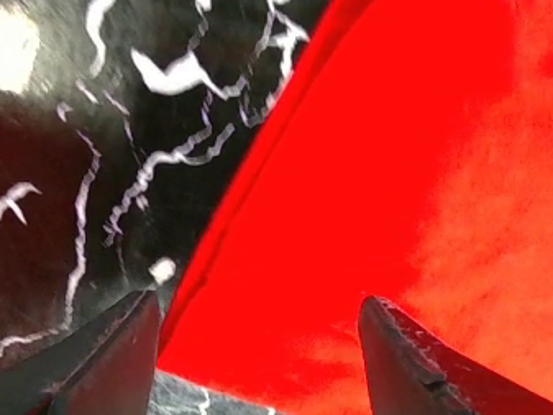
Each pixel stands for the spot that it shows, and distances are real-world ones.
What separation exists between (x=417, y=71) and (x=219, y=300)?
0.242ft

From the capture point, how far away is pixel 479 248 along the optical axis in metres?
0.17

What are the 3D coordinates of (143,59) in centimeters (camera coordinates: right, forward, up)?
(-3.0, 14.4, 3.3)

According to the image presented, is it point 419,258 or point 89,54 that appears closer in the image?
point 89,54

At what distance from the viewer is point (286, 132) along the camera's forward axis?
0.15m

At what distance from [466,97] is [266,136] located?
48mm

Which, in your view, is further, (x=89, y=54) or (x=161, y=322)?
(x=161, y=322)

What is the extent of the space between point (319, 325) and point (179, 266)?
1.57 inches

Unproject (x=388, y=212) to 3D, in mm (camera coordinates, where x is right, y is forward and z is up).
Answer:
(28, 160, -1)

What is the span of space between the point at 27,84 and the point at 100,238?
3.9cm

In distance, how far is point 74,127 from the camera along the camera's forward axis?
5.75 inches

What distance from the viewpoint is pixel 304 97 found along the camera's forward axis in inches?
5.90

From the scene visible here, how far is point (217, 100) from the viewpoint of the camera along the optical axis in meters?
0.15

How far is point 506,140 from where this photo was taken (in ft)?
0.52

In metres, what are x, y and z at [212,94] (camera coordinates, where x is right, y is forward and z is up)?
(-0.015, 0.148, 0.026)

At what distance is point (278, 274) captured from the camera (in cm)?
16.2

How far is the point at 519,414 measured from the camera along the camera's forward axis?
0.268 feet

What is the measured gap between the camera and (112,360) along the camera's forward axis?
10.9cm

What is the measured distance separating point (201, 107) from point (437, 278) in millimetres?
75

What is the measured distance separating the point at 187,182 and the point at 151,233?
1.6 cm
